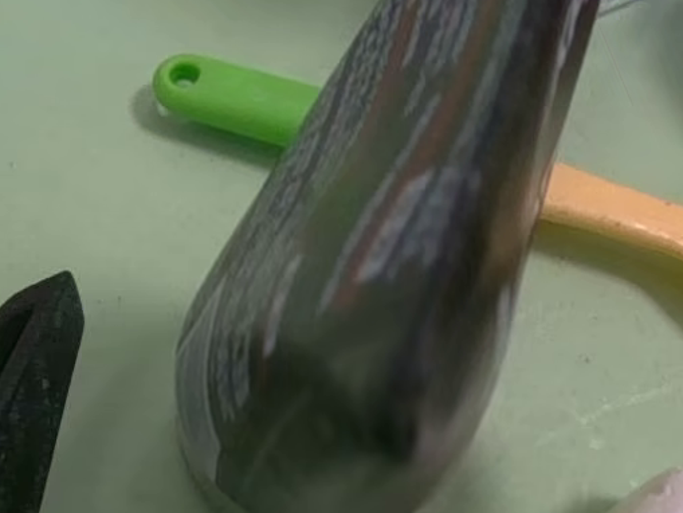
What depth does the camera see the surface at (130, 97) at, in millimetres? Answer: About 187 millimetres.
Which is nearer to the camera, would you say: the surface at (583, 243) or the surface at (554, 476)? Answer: The surface at (554, 476).
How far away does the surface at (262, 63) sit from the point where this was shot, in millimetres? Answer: About 197 millimetres.
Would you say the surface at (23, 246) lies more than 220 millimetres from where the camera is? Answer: Nope.
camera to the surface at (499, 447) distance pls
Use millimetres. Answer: About 163 millimetres.
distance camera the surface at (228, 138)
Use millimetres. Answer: About 186 millimetres.
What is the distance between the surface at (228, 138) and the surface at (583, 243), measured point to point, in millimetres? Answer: About 79 millimetres.
